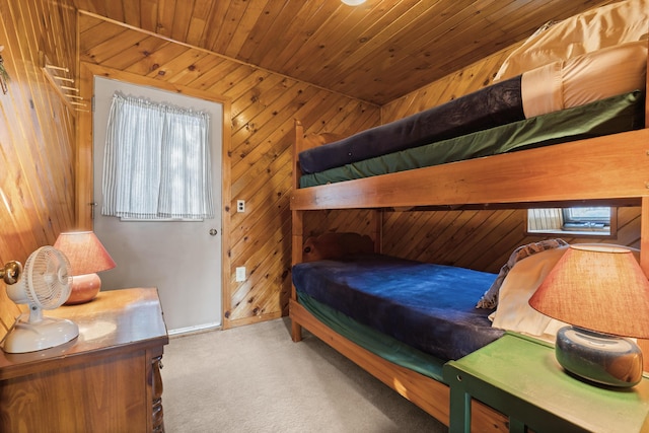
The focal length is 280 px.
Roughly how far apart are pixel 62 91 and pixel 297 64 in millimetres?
1836

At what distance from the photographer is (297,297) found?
2.38 meters

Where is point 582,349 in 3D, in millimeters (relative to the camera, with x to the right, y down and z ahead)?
(690, 355, 756)

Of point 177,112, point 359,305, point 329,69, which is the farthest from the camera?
point 329,69

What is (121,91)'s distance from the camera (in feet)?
7.21

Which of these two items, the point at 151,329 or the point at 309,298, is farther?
the point at 309,298

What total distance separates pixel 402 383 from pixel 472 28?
255 centimetres

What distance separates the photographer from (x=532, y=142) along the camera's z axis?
98 cm

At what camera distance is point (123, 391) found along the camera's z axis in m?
0.89

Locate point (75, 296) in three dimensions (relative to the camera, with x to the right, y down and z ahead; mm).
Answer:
(-1152, 371, 1308)

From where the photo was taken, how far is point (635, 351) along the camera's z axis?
72 centimetres

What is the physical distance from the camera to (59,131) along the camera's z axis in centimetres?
158

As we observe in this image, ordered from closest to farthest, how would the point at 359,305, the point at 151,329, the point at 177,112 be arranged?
the point at 151,329 < the point at 359,305 < the point at 177,112

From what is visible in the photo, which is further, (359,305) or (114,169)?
(114,169)

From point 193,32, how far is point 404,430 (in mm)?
3038

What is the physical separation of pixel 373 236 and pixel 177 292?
222 centimetres

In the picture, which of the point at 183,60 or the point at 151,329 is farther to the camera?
the point at 183,60

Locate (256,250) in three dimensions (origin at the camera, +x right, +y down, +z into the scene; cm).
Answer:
(-68, 34, 281)

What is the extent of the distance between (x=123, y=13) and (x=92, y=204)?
4.63ft

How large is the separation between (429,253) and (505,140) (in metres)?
2.19

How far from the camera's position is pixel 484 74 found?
2.63m

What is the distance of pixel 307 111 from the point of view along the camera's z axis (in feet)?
10.3

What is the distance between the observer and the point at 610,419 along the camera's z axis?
0.63m
